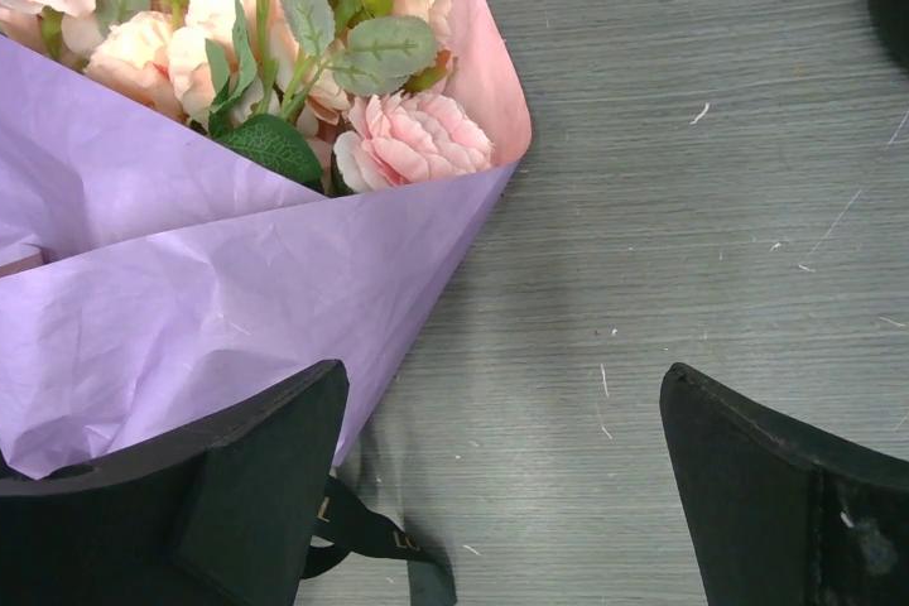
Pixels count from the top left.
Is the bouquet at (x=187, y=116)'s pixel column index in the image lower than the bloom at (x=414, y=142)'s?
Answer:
Yes
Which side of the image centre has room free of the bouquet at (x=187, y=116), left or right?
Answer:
Right
